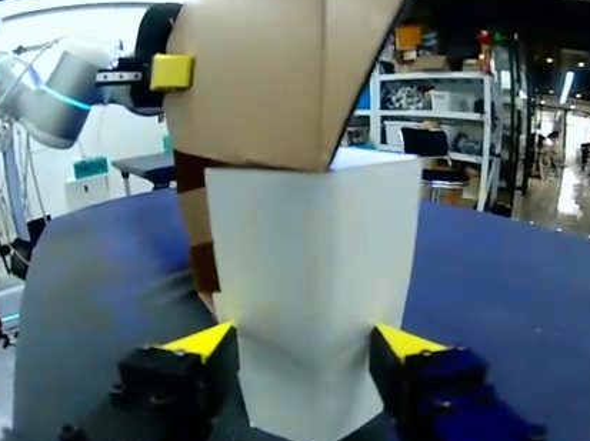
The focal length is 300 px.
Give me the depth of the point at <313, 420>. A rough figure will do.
108 mm
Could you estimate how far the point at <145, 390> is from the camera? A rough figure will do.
64 mm
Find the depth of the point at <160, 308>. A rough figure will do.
243 mm
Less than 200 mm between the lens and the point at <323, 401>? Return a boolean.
true
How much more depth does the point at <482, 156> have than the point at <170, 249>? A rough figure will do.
1742 mm
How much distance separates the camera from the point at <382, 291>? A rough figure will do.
105 mm
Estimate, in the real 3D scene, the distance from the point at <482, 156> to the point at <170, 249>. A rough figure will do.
2523 mm
